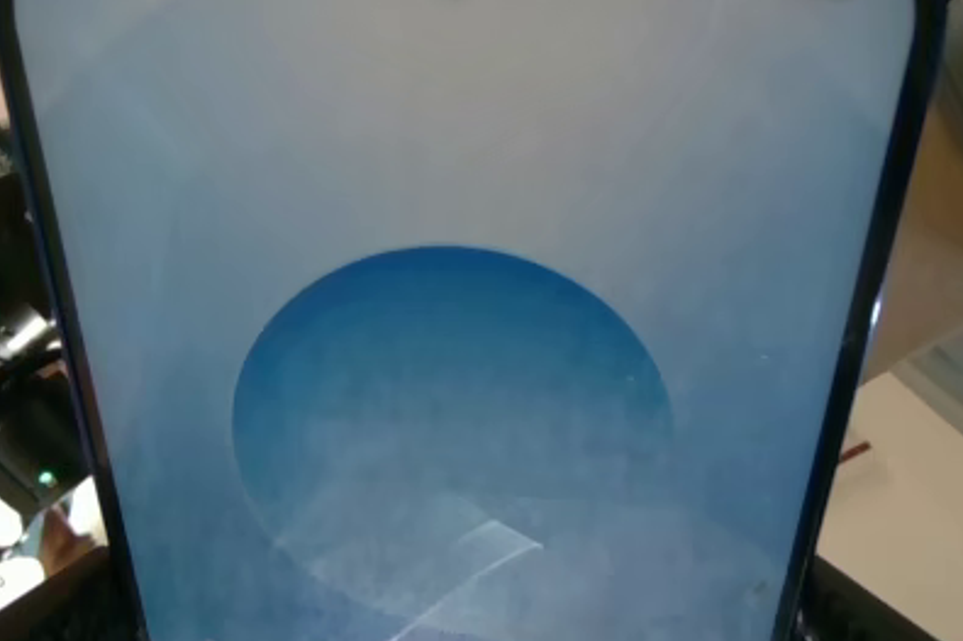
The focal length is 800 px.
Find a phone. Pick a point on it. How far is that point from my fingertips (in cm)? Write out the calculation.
Where the fingertips would meet: at (456, 593), depth: about 9.5 cm
Phone: at (466, 149), depth: about 6.6 cm
Ahead = object depth - fingertip depth = 6.6 - 9.5 = -2.9 cm
Right of the fingertips: about 0.1 cm
Down from the fingertips: about -4.7 cm
Straight-line distance = sqrt(ahead^2 + right^2 + down^2) = sqrt((-2.9)^2 + 0.1^2 + (-4.7)^2) = 5.5 cm
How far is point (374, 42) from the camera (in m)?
0.063
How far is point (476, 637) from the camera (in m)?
0.088
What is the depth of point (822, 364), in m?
0.073
